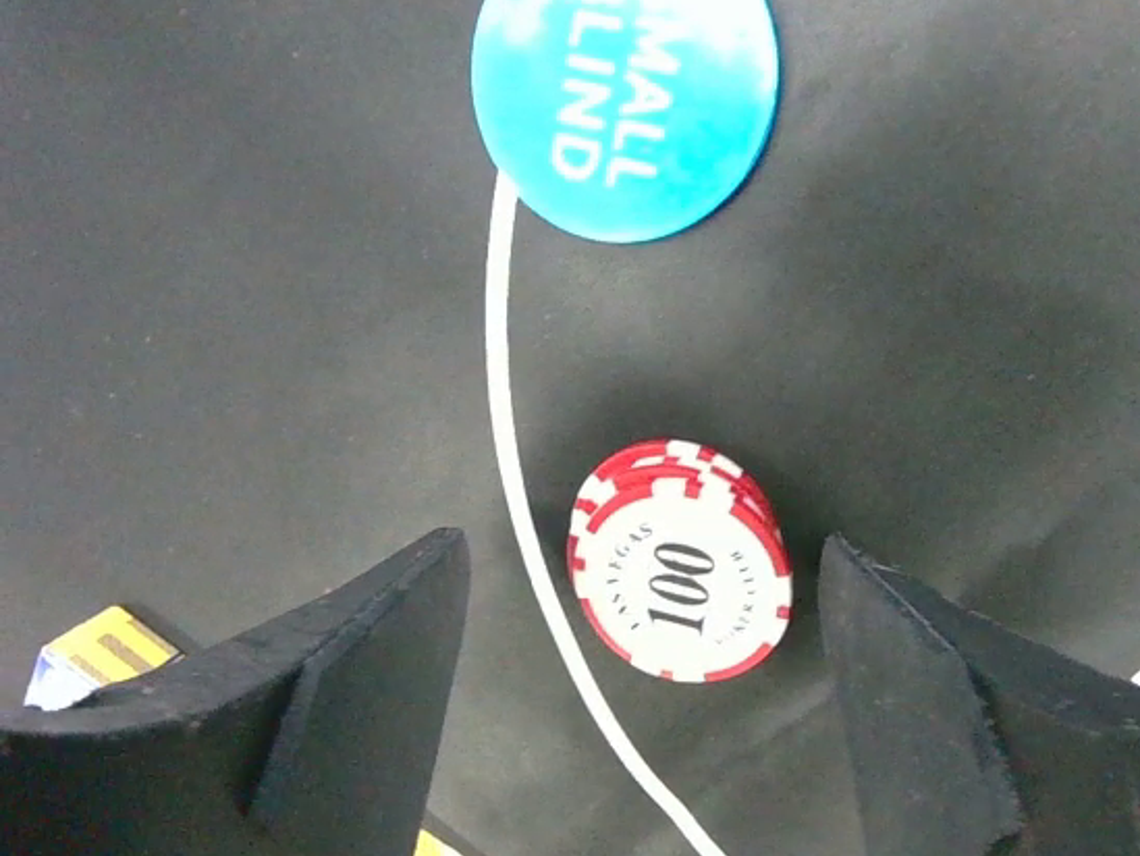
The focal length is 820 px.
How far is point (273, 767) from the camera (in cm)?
7.6
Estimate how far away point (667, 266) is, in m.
0.140
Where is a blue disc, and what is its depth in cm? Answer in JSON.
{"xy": [626, 65], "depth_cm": 12.6}
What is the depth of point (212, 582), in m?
0.195
